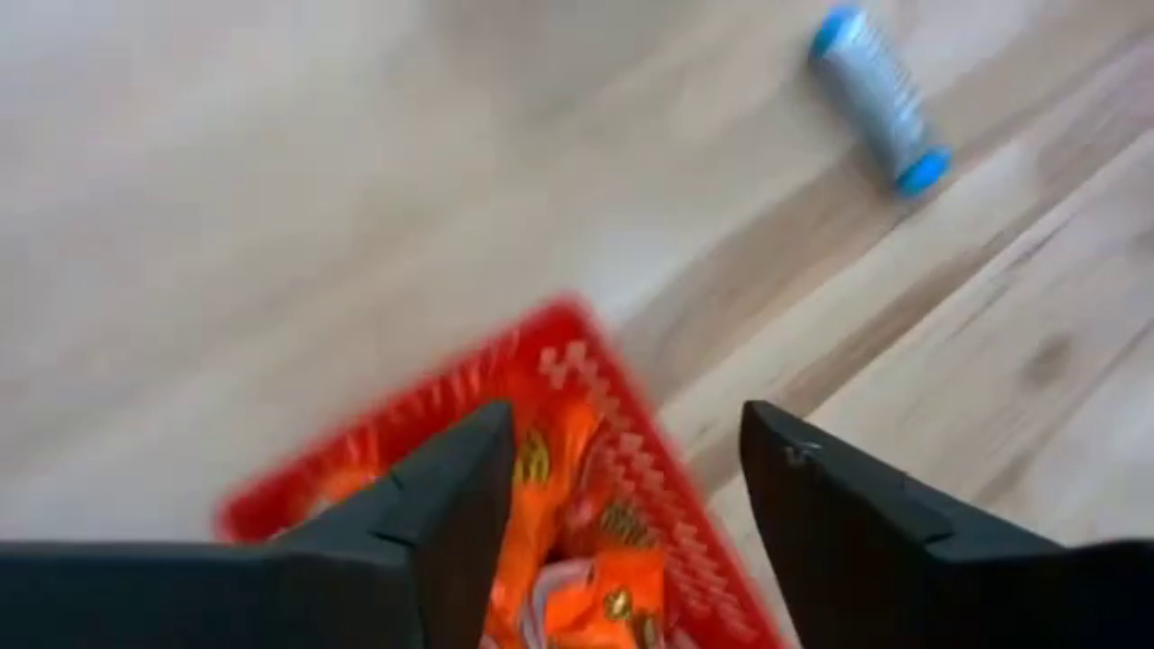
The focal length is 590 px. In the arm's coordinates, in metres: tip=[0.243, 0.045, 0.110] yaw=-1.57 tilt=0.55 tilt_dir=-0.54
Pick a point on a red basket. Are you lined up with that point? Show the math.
Red basket: at (554, 345)
Where the gripper would land: (540, 417)
Gap right in the picture ≈ 0.004 m
Gap up in the picture ≈ 0.023 m
Picture right, in the arm's axes = (cos(yaw), sin(yaw)) = (cos(-1.57), sin(-1.57)) = (0.001, -1.000)
Picture up, in the arm's axes = (-sin(yaw), cos(yaw)) = (1.000, 0.001)
Move = gap right × picture right + gap up × picture up = 0.004 × (0.001, -1.000) + 0.023 × (1.000, 0.001) = (0.023, -0.004) m
Target = tip + move = (0.243, 0.045) + (0.023, -0.004) = (0.266, 0.041) m
Distance to move = √(0.023² + (-0.004)²) = 0.023 m
Lined up (within 0.02 m)? 0.023 ≥ 0.02, so no
